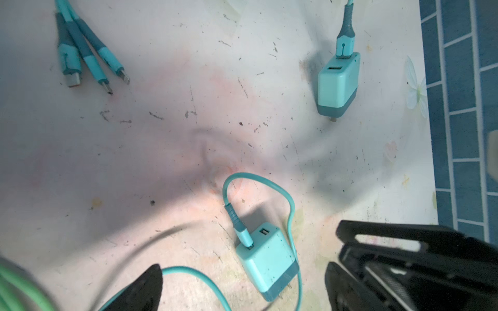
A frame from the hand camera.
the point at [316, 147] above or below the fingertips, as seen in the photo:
Above
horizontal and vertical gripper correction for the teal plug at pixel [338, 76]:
Right 91 millimeters, then up 88 millimeters
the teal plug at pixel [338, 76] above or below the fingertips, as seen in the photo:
Above
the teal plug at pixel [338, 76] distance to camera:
161 millimeters
